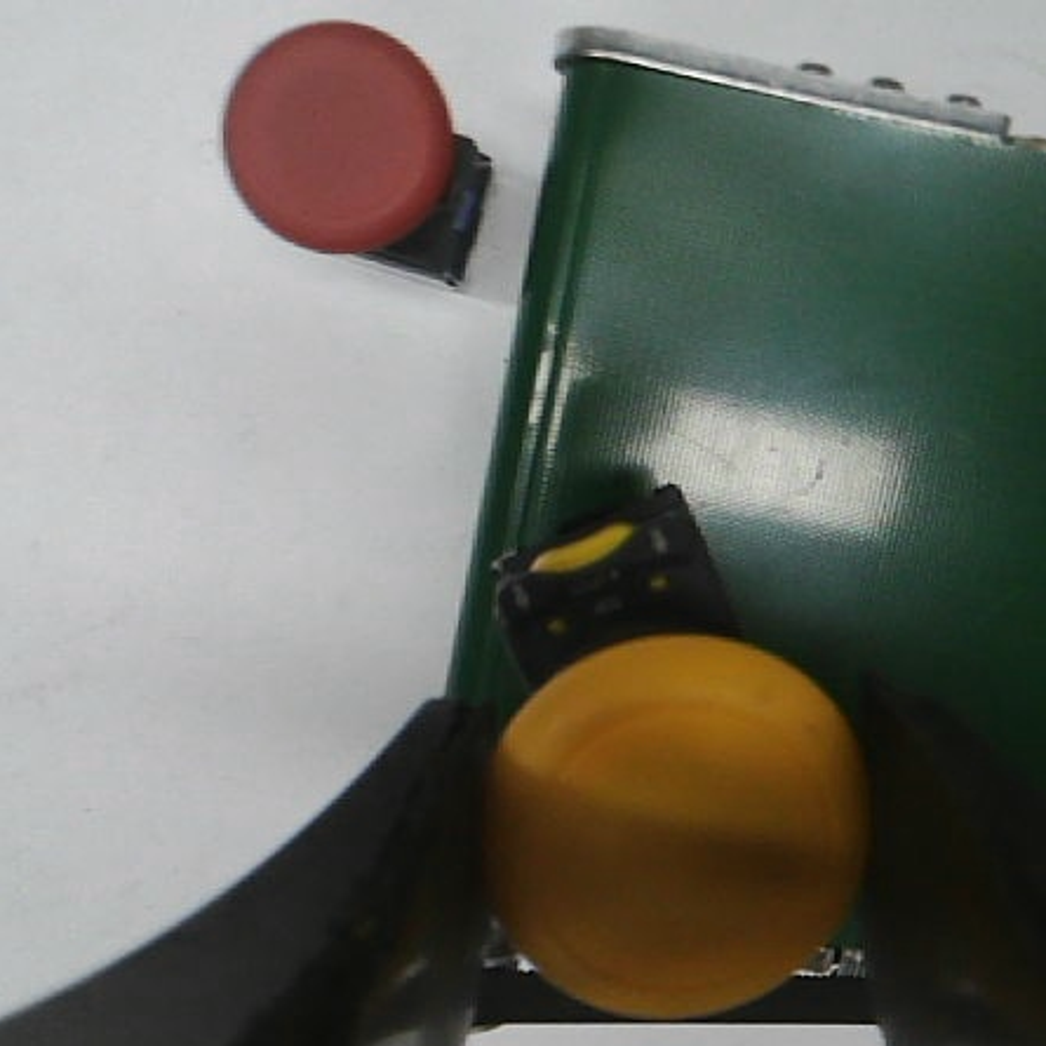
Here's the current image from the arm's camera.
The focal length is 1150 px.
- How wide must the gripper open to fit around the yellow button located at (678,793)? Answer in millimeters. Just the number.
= 39
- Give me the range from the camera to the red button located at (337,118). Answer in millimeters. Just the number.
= 193
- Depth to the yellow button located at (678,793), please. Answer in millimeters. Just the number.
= 115
